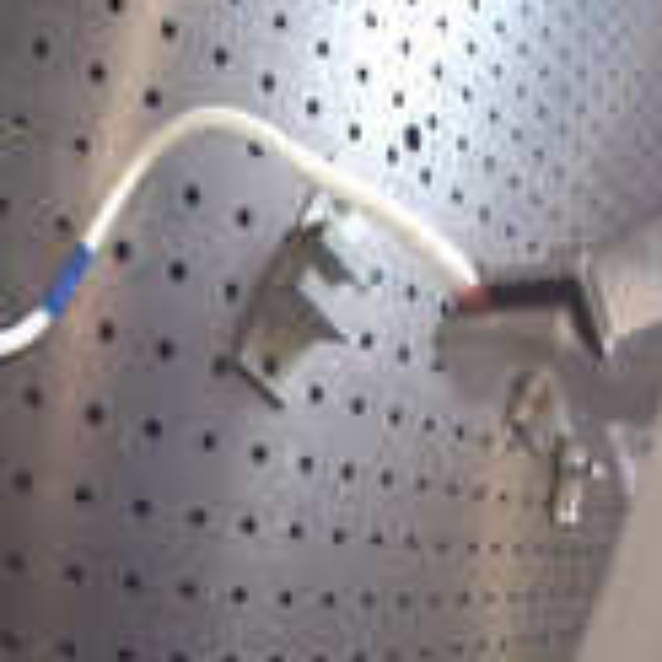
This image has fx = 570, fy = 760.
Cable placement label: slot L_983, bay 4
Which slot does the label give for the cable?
L_983
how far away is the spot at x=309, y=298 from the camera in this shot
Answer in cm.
23.0 cm
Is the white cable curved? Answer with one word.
Yes
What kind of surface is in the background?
A metal board with holes
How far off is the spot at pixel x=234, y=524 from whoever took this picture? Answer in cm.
24.3 cm
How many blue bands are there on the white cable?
One
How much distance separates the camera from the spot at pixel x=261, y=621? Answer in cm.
25.0 cm
